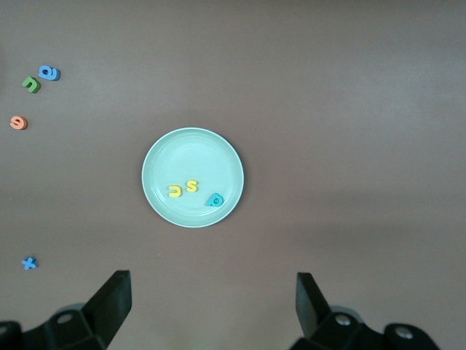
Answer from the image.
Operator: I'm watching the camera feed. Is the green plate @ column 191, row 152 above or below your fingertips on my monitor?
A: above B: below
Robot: A
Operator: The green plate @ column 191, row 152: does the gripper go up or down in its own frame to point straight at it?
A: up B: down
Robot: A
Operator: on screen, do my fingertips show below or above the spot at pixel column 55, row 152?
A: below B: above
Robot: A
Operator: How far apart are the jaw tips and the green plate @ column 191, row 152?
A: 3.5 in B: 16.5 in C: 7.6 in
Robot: B
